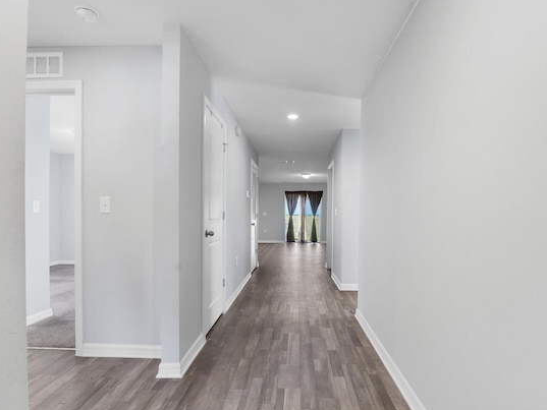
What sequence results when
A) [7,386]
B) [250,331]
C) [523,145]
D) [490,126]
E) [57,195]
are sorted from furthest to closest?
[57,195] > [250,331] > [490,126] > [523,145] > [7,386]

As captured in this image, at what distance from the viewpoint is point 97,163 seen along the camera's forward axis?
8.81ft

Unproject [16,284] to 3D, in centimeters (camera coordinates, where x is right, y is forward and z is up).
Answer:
(-64, 84, -20)

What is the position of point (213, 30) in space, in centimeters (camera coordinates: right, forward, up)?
(-43, 241, 125)

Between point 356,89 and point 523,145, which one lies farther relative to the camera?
point 356,89

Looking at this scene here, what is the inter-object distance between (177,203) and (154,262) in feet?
1.83

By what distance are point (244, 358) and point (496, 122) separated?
7.53 feet

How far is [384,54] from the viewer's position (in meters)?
2.63

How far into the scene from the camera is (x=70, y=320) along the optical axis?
348 cm

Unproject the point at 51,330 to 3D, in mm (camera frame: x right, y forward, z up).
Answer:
(-2161, 3225, -1227)

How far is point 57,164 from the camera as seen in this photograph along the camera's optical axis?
7560 millimetres

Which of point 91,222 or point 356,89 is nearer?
point 91,222

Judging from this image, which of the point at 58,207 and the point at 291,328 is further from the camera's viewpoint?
the point at 58,207

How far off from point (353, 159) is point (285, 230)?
9085 millimetres

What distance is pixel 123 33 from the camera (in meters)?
2.50

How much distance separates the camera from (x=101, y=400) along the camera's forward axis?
1978 mm

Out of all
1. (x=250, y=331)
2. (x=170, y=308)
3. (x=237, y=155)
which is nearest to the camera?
(x=170, y=308)

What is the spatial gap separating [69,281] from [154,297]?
3.89m

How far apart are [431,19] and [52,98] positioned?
439 centimetres

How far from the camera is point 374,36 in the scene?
2385 millimetres

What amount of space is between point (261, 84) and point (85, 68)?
60.8 inches

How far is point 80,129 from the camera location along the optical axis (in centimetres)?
269

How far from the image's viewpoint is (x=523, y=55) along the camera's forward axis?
1.03 metres
